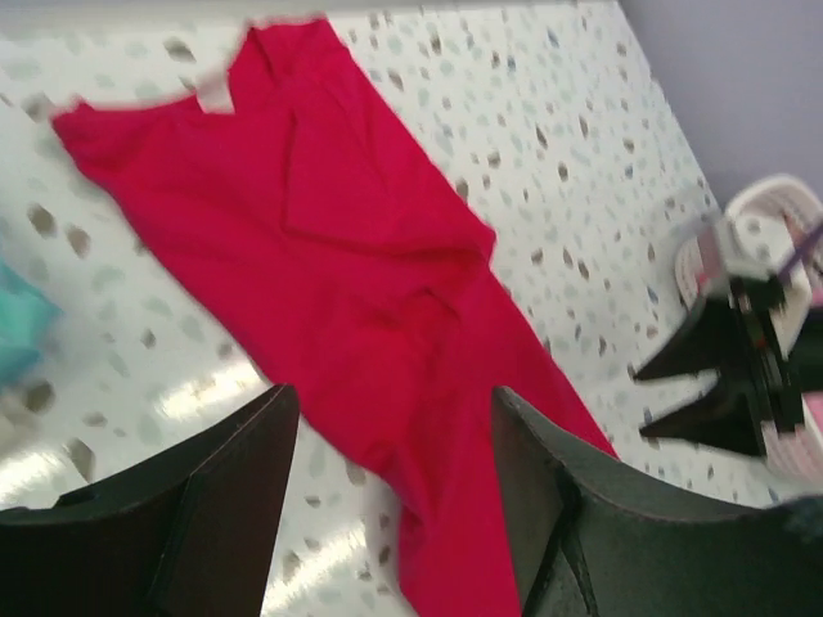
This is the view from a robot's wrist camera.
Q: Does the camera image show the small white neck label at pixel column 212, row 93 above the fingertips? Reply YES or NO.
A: YES.
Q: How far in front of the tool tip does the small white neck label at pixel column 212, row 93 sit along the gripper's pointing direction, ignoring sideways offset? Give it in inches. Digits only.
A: 12.2
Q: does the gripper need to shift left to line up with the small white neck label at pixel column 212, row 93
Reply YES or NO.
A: YES.
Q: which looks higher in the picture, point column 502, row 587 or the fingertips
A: The fingertips.
